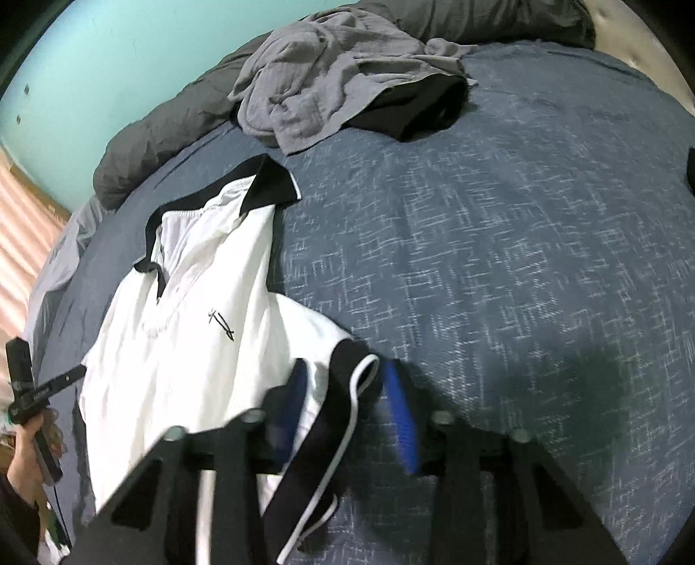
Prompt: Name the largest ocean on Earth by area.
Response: The Pacific Ocean

Prompt: Which is further off, the crumpled grey garment @ 329,74 or the black garment @ 416,109? Reply in plain English.
Response: Between the crumpled grey garment @ 329,74 and the black garment @ 416,109, the more distant from the lens is the crumpled grey garment.

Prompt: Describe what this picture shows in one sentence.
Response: A white shirt with a black collar lies on a dark blue-grey bed in front of a black gripper, with a crumpled grey garment further back and a hand holding another black device at the left.

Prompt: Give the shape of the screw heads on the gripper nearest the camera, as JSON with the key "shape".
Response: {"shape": "round"}

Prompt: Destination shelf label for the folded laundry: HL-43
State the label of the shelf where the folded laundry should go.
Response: The folded laundry should go to the shelf labelled HL-43.

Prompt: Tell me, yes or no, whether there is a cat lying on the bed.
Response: No, there is no cat on the bed.

